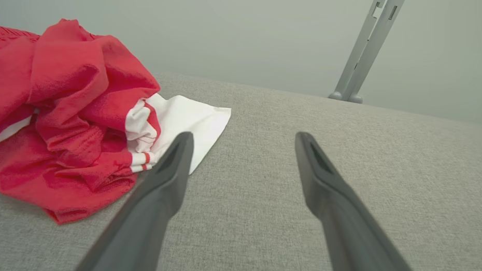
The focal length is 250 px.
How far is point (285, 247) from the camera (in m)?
0.200
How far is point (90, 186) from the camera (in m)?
0.196
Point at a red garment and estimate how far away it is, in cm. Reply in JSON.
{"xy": [23, 98], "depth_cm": 16.9}
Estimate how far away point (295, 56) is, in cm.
70.4
